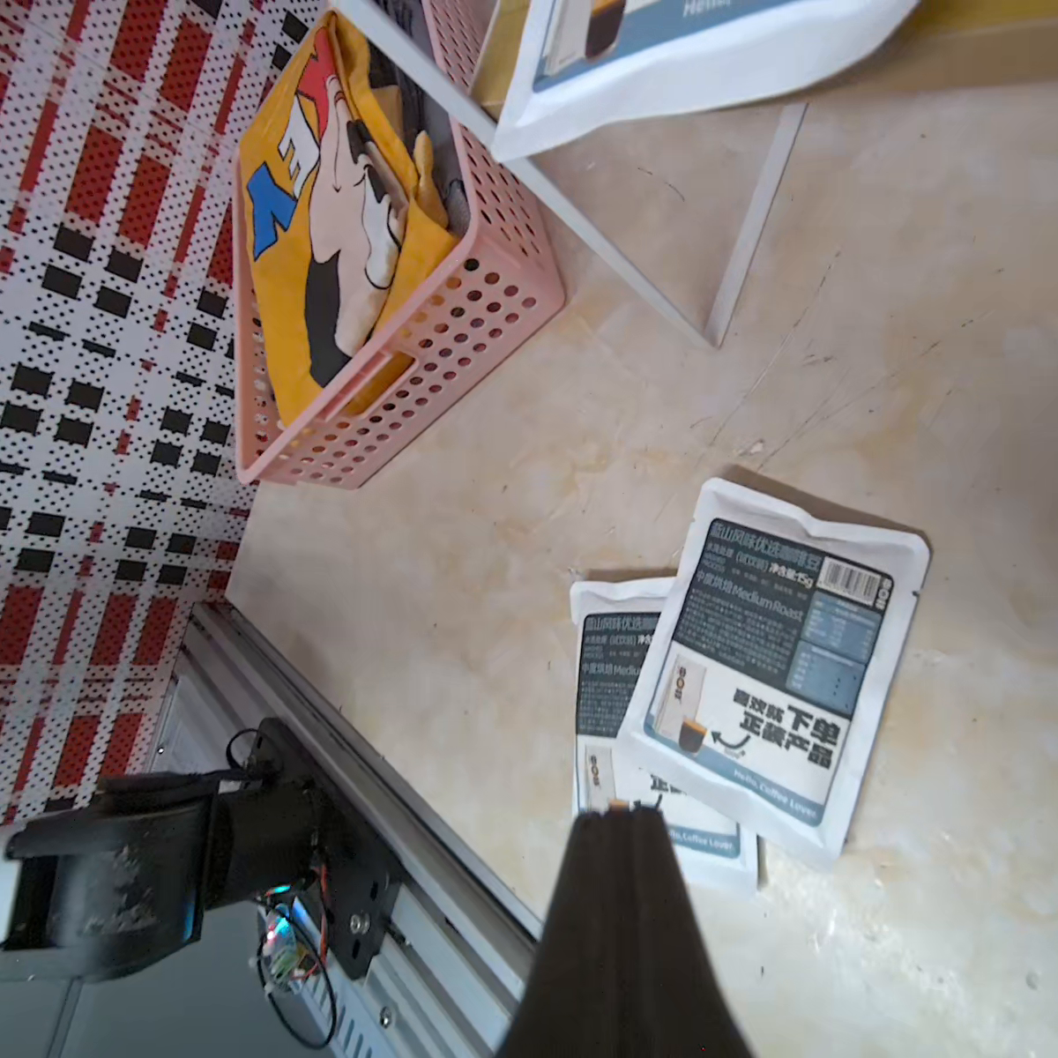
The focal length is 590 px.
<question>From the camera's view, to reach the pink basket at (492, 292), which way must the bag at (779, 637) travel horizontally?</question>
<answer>Left.</answer>
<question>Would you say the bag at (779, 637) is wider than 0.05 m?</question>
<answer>Yes.</answer>
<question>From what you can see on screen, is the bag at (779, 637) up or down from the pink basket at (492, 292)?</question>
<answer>Down.</answer>
